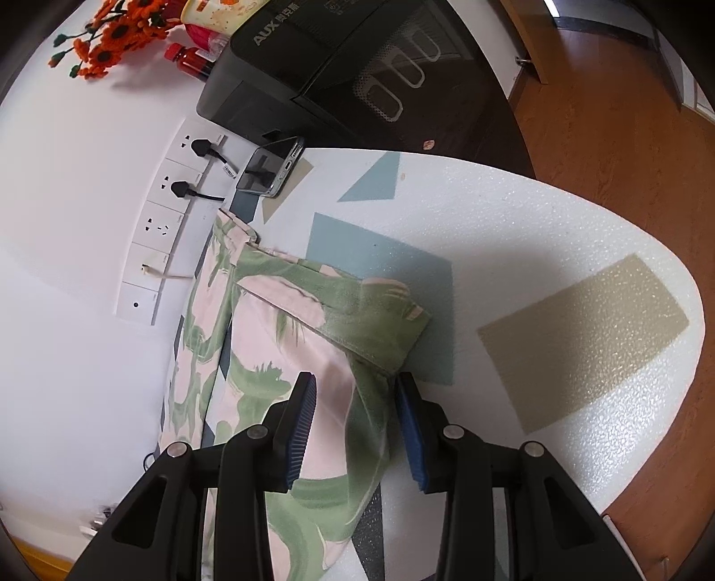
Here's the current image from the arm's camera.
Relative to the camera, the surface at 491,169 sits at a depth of 110 mm.
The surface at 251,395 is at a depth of 199 mm.
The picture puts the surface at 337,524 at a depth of 121 mm.
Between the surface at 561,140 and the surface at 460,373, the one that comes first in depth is the surface at 460,373.
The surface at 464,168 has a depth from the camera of 120 mm.
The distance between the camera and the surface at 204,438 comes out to 280 mm.
